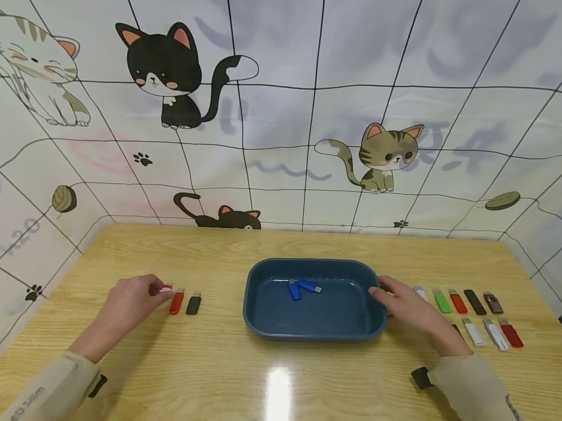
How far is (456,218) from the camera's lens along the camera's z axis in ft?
2.023

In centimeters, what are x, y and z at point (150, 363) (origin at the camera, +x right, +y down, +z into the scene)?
(-21.7, 28.3, 46.7)

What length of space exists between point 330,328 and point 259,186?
0.332 m

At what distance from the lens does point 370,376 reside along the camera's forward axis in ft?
1.465

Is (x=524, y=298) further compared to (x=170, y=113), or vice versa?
(x=524, y=298)

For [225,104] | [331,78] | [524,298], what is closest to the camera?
[331,78]

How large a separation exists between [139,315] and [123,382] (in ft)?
0.435

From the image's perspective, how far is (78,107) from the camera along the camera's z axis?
46.3cm

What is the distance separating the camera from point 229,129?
483 millimetres

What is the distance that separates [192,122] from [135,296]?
32.6 cm

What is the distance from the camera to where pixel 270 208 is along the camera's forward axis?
641 mm

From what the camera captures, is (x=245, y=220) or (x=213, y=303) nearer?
(x=213, y=303)

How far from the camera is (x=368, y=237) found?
0.678 metres

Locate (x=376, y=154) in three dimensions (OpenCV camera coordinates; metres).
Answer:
(0.177, -0.115, 0.511)

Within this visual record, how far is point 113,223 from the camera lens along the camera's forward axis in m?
0.704

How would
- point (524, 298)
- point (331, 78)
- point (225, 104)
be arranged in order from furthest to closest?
1. point (524, 298)
2. point (225, 104)
3. point (331, 78)

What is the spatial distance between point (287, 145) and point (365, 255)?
330 millimetres

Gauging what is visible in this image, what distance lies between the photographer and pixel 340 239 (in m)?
0.674

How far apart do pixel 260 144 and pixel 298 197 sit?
16.3cm

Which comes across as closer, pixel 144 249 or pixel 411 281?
pixel 411 281

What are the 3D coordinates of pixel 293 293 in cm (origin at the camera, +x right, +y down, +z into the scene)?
(2.5, 18.3, 55.0)

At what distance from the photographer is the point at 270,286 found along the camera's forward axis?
56.0 centimetres

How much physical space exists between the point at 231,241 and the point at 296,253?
16.2 cm
